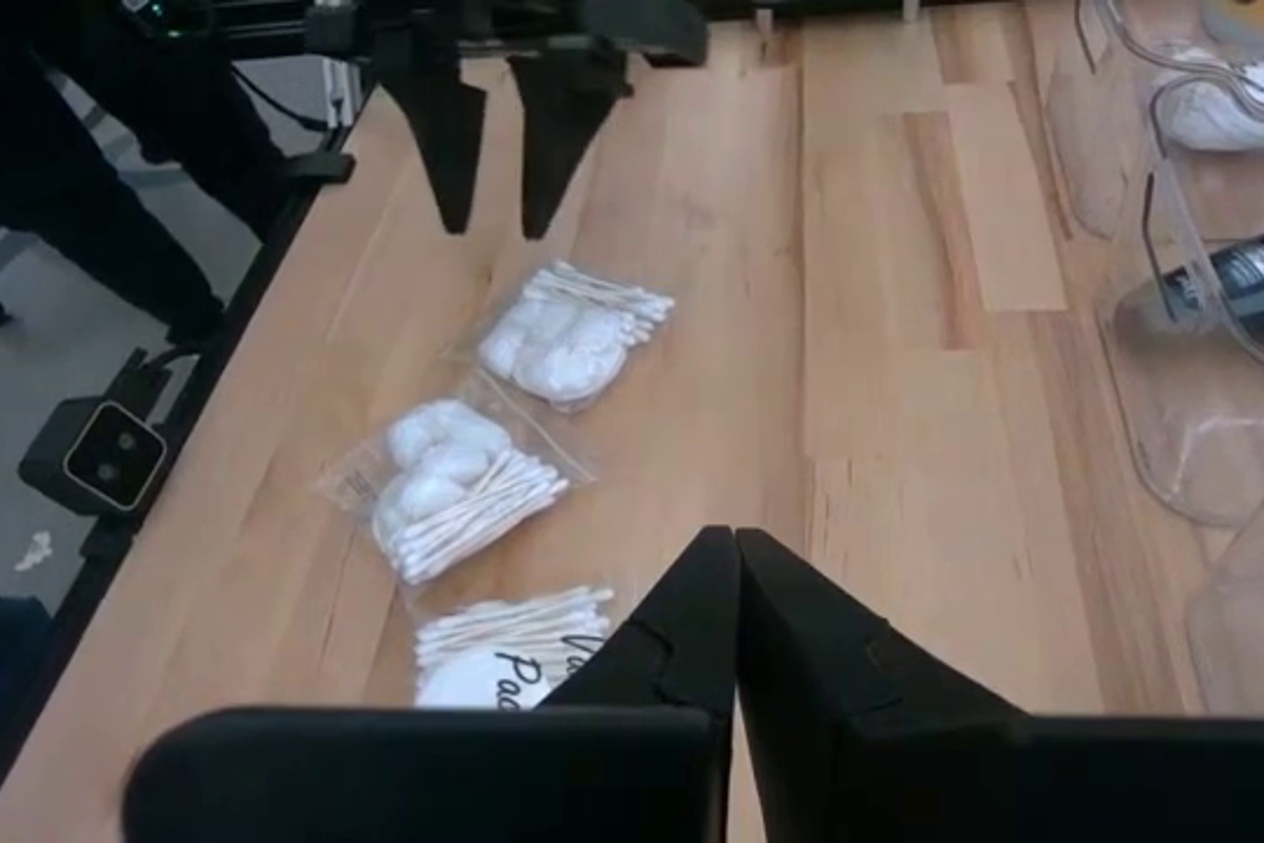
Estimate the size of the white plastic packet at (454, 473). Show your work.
True size ≈ 9.7 cm
Edge pixels: (371, 526), (546, 417)
Size in pixels = √((546 − 371)² + (526 − 417)²) = 206 px
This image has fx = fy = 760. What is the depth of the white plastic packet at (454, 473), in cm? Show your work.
Distance from the camera = focal length × true size / size in pixels = 760 × 9.7 / 206 = 35.8 cm
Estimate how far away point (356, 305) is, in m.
0.45
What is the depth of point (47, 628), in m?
0.35
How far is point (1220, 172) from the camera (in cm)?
42.7
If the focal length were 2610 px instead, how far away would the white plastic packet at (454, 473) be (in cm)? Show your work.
Distance from the camera = focal length × true size / size in pixels = 2610 × 9.7 / 206 = 122.9 cm
